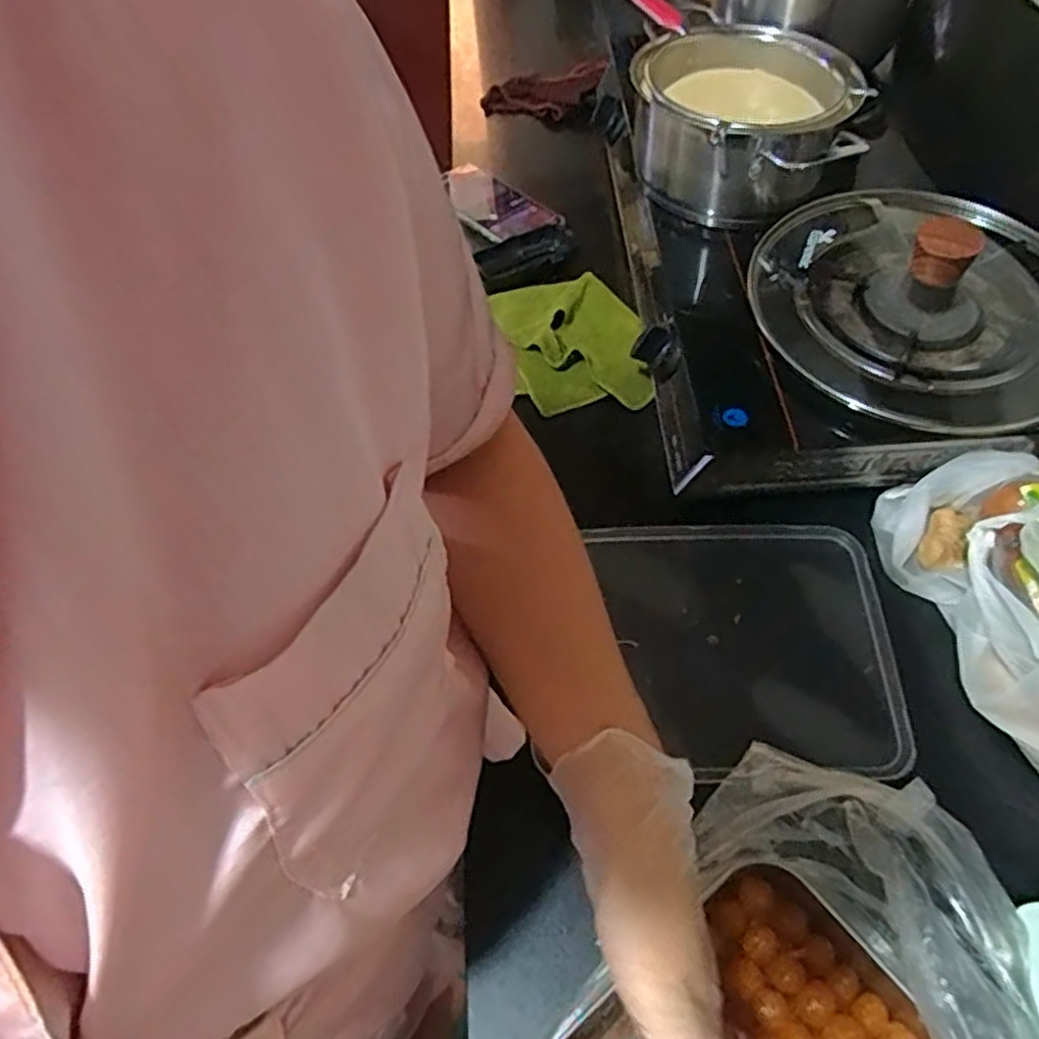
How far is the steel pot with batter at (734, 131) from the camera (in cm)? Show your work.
Opposite edges: (630, 138), (868, 140)
Real size ≈ 22.0 cm
Apparent size = sqrt((868 - 630)^2 + (140 - 138)^2) = 238 px
Focal length ≈ 730 px
Depth = focal length * real size / apparent size = 730 * 22.0 / 238 = 67.5 cm
